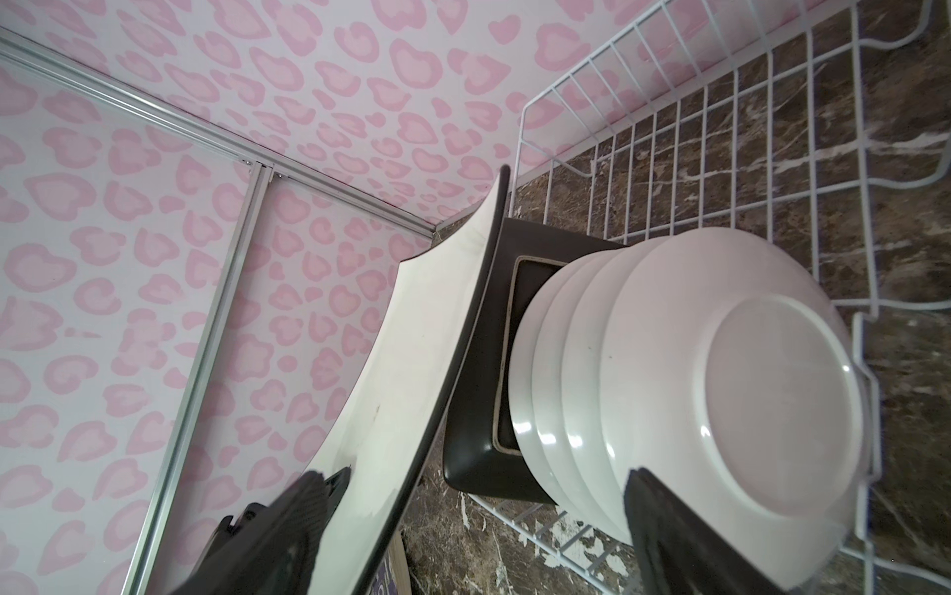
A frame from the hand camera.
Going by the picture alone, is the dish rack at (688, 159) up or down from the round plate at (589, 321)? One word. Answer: up
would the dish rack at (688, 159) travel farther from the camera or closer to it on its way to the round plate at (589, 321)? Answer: closer
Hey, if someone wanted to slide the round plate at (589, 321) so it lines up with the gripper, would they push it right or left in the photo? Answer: left
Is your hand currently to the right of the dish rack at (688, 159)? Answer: nope
